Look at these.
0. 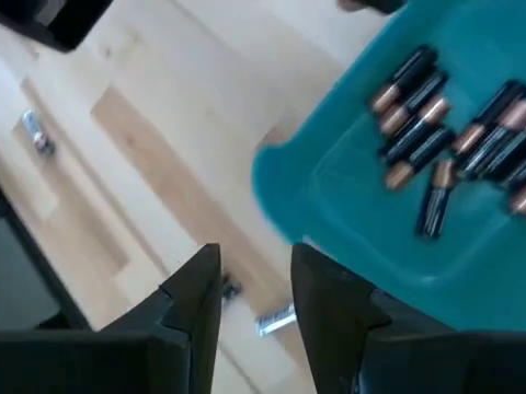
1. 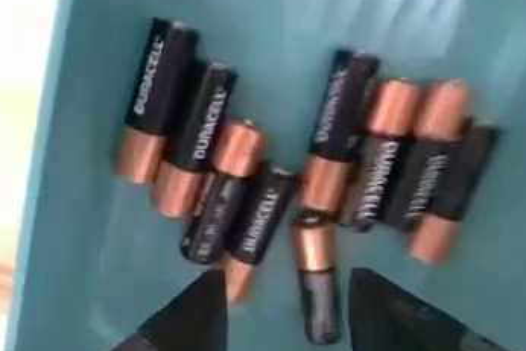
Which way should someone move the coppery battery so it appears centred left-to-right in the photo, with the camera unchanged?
right
